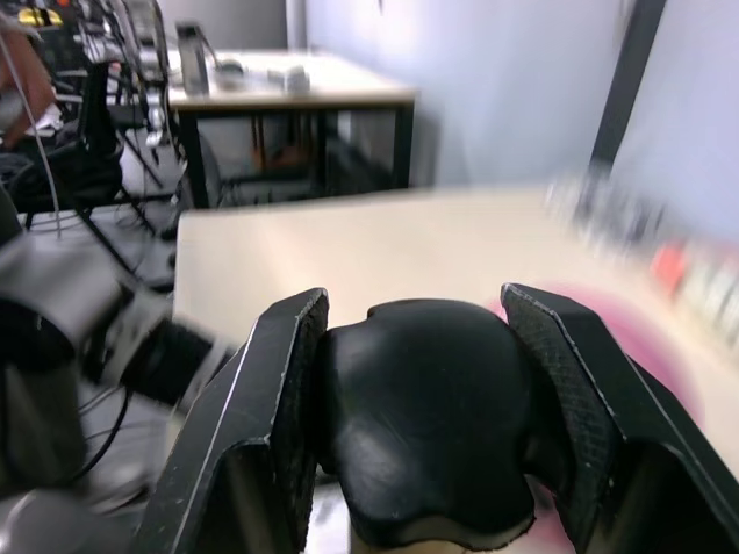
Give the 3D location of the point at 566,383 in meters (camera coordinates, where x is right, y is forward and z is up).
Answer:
(0.030, 0.070, -0.017)

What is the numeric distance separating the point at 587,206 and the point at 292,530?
0.815m

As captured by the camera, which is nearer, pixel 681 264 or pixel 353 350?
pixel 353 350

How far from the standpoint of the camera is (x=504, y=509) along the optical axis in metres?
0.065

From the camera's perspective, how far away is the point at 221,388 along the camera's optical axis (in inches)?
2.58

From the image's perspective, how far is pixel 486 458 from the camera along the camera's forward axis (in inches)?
2.55

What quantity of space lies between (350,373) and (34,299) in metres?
0.270

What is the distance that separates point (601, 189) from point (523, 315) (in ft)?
2.540

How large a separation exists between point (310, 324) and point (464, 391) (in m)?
0.030

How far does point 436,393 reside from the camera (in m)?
0.070

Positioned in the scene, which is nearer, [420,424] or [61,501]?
[420,424]

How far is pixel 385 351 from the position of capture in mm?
77

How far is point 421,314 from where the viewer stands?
8.4cm

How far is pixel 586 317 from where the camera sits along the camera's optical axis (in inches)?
2.89

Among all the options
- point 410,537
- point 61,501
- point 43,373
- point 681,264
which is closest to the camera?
point 410,537

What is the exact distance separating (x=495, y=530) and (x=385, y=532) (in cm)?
1.7

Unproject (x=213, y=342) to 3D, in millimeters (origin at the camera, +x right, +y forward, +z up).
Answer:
(-110, 319, -46)

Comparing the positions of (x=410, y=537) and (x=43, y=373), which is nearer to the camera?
(x=410, y=537)

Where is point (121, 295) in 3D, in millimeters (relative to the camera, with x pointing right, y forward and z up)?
(-168, 306, -13)

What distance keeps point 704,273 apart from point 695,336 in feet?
0.279

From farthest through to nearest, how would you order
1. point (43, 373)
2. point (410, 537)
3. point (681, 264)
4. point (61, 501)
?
point (681, 264) > point (61, 501) > point (43, 373) > point (410, 537)

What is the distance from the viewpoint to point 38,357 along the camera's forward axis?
0.273m

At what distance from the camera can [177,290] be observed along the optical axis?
601 millimetres
